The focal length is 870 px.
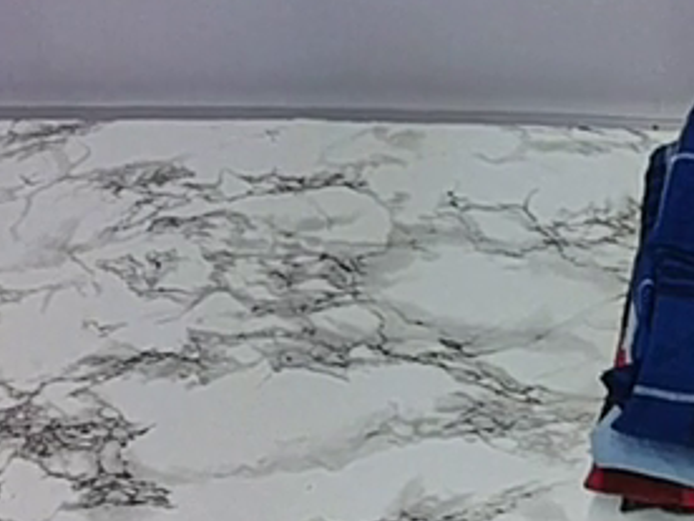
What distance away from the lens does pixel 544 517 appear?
39.2 cm

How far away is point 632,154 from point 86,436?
38.7 centimetres

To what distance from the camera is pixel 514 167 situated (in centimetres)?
56.2

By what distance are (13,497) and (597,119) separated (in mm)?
454

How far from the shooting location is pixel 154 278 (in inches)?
22.92

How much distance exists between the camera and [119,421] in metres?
0.51

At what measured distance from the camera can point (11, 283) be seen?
2.048ft

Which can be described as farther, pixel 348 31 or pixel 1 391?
pixel 348 31

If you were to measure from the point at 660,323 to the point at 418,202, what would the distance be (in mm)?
266

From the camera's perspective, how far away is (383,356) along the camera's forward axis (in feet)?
1.60

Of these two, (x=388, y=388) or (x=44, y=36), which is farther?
(x=44, y=36)

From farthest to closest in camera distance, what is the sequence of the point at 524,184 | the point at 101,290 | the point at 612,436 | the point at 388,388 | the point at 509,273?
the point at 101,290 > the point at 524,184 > the point at 509,273 > the point at 388,388 > the point at 612,436

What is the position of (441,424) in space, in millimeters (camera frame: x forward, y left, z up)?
(444, -48, -85)

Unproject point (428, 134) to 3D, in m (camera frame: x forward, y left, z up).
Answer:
(0.609, -0.058, 0.089)

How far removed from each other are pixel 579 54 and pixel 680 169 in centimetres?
22.0

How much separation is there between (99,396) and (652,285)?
1.124ft

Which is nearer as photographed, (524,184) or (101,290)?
(524,184)

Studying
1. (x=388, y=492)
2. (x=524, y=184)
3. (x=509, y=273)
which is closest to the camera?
(x=388, y=492)

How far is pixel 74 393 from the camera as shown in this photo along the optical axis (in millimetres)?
529

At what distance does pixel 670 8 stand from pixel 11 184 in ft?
1.80

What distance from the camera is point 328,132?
2.110 ft

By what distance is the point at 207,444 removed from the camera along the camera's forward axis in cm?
47.5

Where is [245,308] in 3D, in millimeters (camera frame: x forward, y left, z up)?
(540, 64, -30)
